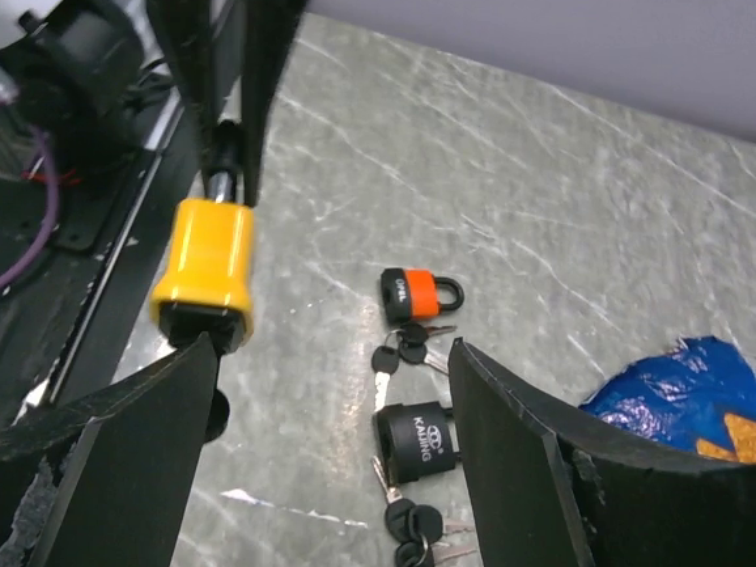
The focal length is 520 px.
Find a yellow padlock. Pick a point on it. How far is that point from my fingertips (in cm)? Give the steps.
Where the fingertips would meet: pixel (328, 356), depth ~ 14.9 cm
Yellow padlock: pixel (202, 295), depth ~ 14.1 cm
Ahead = object depth - fingertip depth = 14.1 - 14.9 = -0.8 cm
Right of the fingertips ~ -3.5 cm
Down from the fingertips ~ -1.8 cm
Total distance = sqrt(ahead**2 + right**2 + down**2) = sqrt((-0.8)**2 + (-3.5)**2 + (-1.8)**2) = 4.0 cm
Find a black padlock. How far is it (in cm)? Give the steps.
Pixel: (413, 432)
Edges: (410, 405), (423, 476)
Size in pixels = sqrt((423 - 410)**2 + (476 - 405)**2) = 72 px
Actual size ~ 5.2 cm
Distance = focal length * actual size / size in pixels = 520 * 5.2 / 72 = 37.6 cm
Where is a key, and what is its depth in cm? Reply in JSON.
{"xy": [413, 354], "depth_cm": 43.0}
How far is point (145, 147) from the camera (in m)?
0.47
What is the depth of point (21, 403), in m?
0.37
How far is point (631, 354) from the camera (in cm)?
47.1
